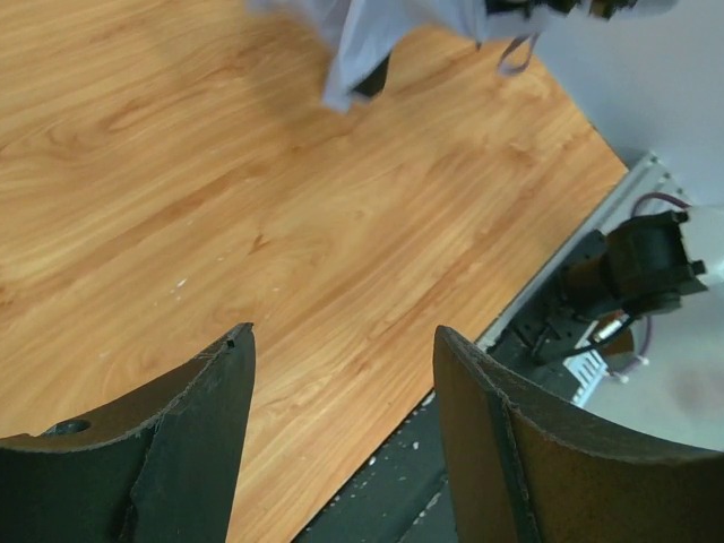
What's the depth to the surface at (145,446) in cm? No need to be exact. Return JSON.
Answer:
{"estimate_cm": 6}
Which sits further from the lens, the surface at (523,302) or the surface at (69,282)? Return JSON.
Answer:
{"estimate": "surface at (523,302)"}
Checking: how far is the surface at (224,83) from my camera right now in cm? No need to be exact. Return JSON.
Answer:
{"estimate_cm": 47}
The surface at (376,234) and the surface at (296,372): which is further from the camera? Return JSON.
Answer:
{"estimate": "surface at (376,234)"}
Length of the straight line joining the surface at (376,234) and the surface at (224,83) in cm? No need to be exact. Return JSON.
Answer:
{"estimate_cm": 21}
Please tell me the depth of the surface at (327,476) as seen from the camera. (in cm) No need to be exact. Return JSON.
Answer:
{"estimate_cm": 39}
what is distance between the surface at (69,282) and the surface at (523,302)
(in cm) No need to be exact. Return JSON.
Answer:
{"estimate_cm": 43}
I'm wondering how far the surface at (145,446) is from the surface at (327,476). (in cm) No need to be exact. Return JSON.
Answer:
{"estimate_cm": 36}
